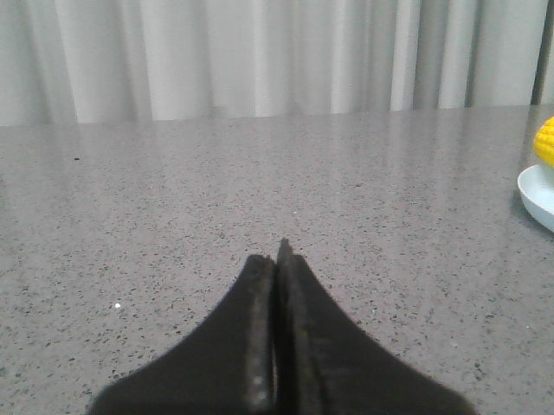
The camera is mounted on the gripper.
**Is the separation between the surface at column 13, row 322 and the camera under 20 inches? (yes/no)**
Yes.

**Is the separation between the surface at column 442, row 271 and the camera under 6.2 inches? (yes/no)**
No.

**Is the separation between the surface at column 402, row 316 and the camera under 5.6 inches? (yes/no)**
No.

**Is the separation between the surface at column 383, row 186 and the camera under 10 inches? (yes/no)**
No.

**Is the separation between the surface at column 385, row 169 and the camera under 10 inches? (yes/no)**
No.

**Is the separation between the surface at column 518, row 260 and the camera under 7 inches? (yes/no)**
No.

